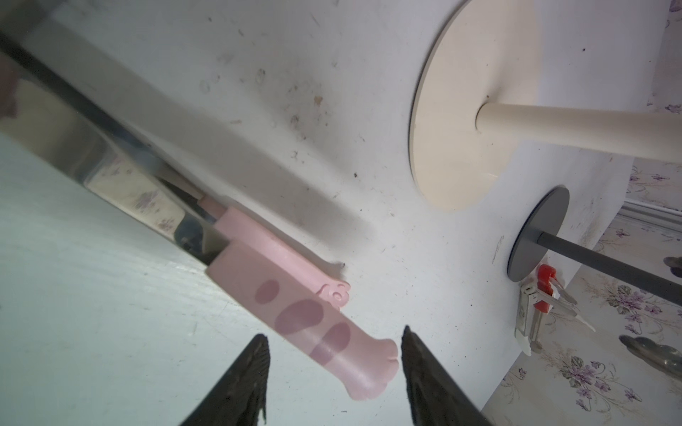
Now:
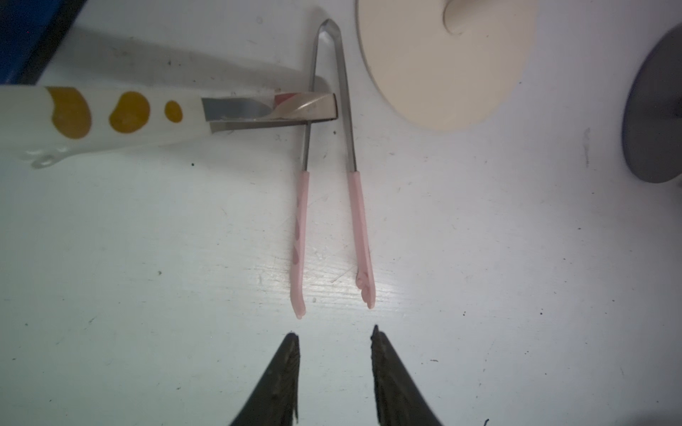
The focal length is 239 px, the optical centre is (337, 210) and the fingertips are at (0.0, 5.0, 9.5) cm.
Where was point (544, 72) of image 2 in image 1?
[502, 188]
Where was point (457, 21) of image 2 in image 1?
[483, 123]
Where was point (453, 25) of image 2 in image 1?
[480, 125]
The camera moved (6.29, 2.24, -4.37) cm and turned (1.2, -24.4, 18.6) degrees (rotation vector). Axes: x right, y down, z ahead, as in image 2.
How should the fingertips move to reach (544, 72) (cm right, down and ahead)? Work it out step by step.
Same point in image 1: (502, 188)
Lens distortion: small
With the camera's turn undone = (502, 188) rotated by (-1.2, 24.4, -18.6) degrees = (700, 79)
Disparity in x = 700 − 544 = 156 px
Pixels from centre = 700 − 337 = 363 px
Depth = (focal length × move right − pixels from centre × move ahead) ÷ disparity = (239 × 6.29 − 363 × (-4.37)) ÷ 156 = (1503.31 − (-1586.31)) ÷ 156 = 3089.62 ÷ 156 = 19.8 cm
Right of the camera ≈ 17.2 cm
Down from the camera ≈ -10.7 cm
From the fingertips = (right, down, depth) − fingertips = (17.2, -10.7, 19.8) − (0.0, 5.0, 9.5) = (17.2, -15.7, 10.3) cm
Between the fingers? no
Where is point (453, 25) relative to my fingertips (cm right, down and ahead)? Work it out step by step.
Same point in image 1: (480, 125)
Lens distortion: small
With the camera's turn undone = (480, 125) rotated by (-1.2, 24.4, -18.6) degrees = (615, 15)
Disparity in x = 615 − 453 = 162 px
Pixels from centre = 615 − 337 = 278 px
Depth = (focal length × move right − pixels from centre × move ahead) ÷ disparity = (239 × 6.29 − 278 × (-4.37)) ÷ 162 = (1503.31 − (-1214.86)) ÷ 162 = 2718.17 ÷ 162 = 16.8 cm
Right of the camera ≈ 8.1 cm
Down from the camera ≈ -12.2 cm
From the fingertips = (right, down, depth) − fingertips = (8.1, -12.2, 16.8) − (0.0, 5.0, 9.5) = (8.1, -17.2, 7.3) cm
Between the fingers? no
